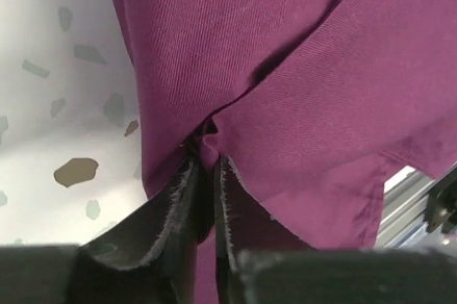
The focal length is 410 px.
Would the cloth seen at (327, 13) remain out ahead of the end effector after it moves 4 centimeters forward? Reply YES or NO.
NO

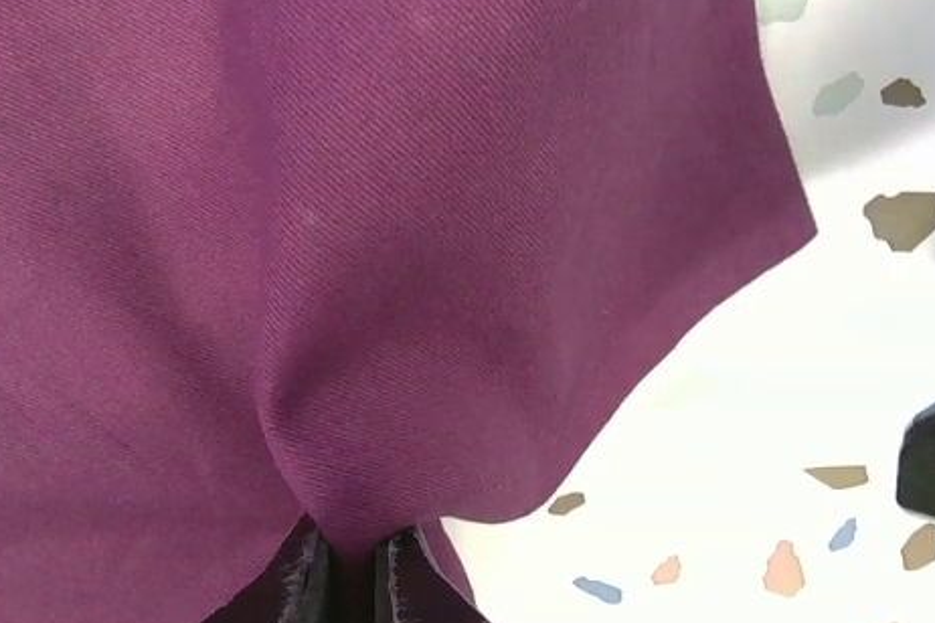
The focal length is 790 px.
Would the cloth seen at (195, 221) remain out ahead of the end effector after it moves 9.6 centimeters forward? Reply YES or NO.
NO

